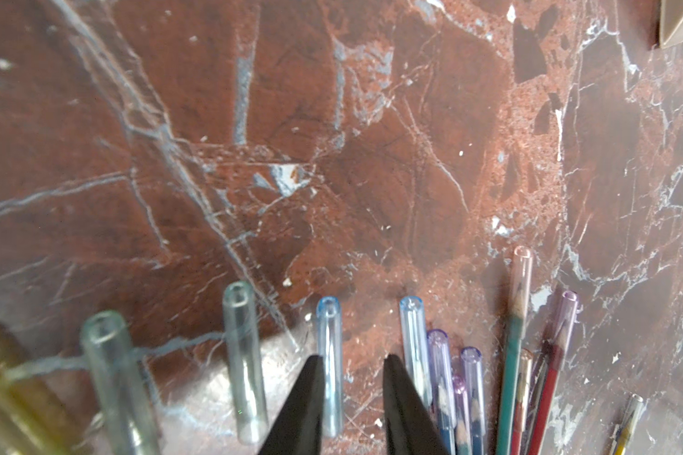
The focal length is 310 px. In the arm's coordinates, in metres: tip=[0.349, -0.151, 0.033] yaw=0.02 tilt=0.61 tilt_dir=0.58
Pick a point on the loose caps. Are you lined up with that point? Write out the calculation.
Loose caps: pixel (243, 365)
Going straight down, the gripper lands at: (325, 338)
Gap right in the image ≈ -0.028 m
Gap up in the image ≈ 0.000 m
Image right, in the arm's axes = (cos(yaw), sin(yaw)) = (cos(0.02), sin(0.02)) = (1.000, 0.020)
Image up, in the arm's axes = (-sin(yaw), cos(yaw)) = (-0.020, 1.000)
Move = gap right * image right + gap up * image up = -0.028 * (1.000, 0.020) + 0.000 * (-0.020, 1.000) = (-0.028, -0.001) m
Goal = tip + move = (0.349, -0.151) + (-0.028, -0.001) = (0.321, -0.152) m
Length of the move = sqrt((-0.028)^2 + (-0.001)^2) = 0.028 m
Lined up (within 0.02 m)? 0.028 >= 0.02, so no
